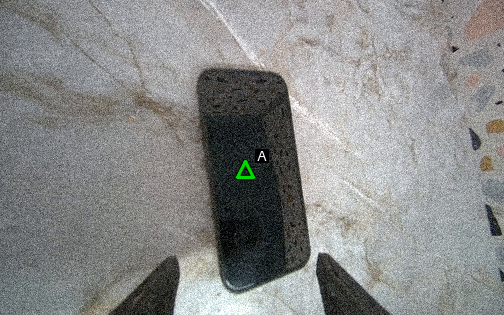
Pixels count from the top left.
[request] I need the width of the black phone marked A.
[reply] Around 0.076 m.
